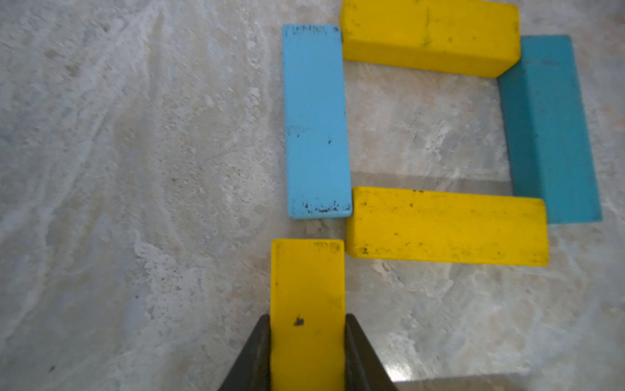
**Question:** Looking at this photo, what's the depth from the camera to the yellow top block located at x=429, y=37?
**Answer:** ~10.7 centimeters.

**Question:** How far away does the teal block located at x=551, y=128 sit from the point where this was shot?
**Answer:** ~10.7 centimeters.

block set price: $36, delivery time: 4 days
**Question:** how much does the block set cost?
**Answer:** the block set costs $36.

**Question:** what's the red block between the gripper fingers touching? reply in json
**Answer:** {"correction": "the block between the gripper fingers is yellow, not red"}

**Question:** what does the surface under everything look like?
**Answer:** it's a greyish, stone-like surface with pale, cloudy streaks.

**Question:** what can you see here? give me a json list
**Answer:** ["yellow blocks", "blue blocks", "black gripper fingers", "grey stone-like surface"]

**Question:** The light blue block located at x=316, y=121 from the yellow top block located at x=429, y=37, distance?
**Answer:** ~6.9 centimeters.

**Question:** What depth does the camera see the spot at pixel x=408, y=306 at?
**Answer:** ~10.8 centimeters.

